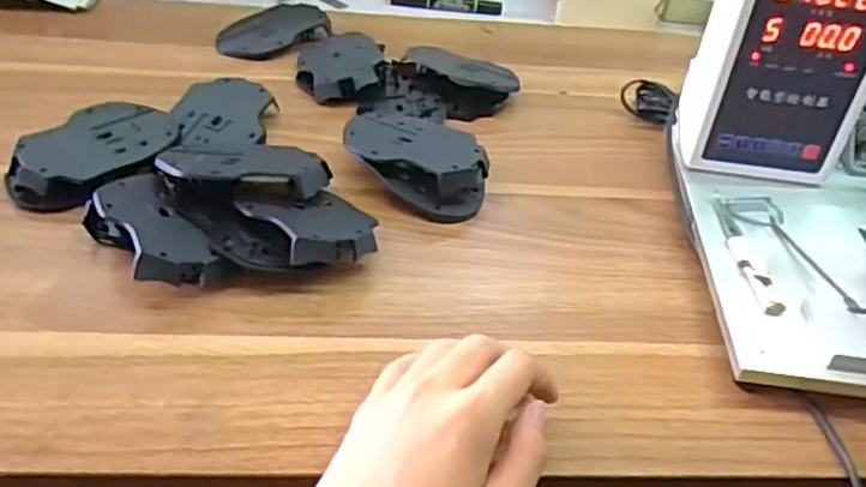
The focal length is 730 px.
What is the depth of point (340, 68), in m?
0.660
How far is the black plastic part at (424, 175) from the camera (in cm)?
55.4
